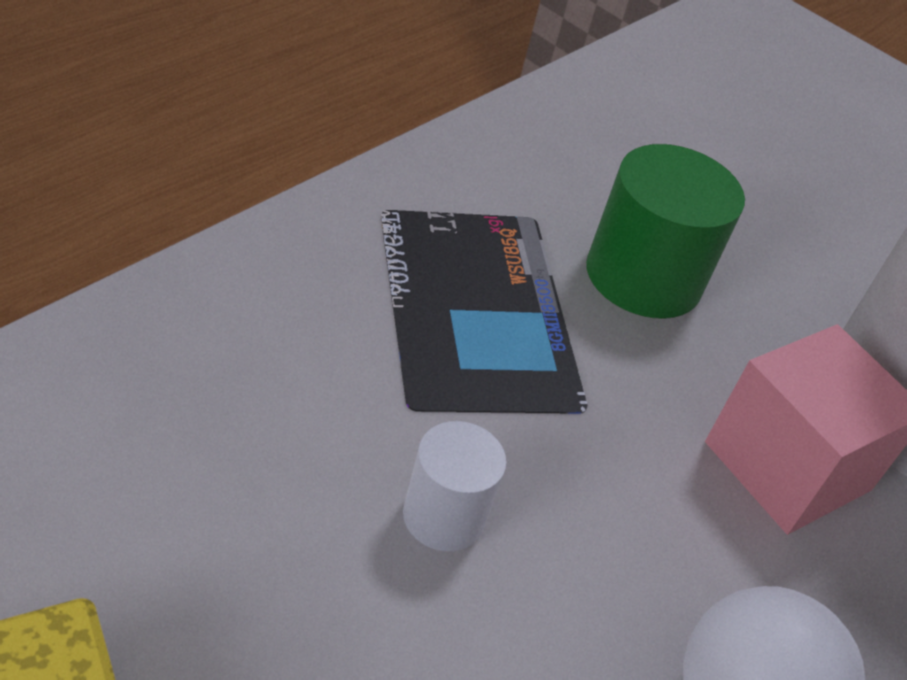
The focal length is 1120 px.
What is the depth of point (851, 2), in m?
2.56
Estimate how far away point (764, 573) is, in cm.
30.0
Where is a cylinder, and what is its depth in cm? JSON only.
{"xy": [453, 485], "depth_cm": 26.9}
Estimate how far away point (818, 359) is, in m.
0.31
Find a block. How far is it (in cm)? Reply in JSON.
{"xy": [811, 427], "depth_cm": 29.1}
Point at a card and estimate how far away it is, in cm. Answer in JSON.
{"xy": [478, 315], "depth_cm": 34.7}
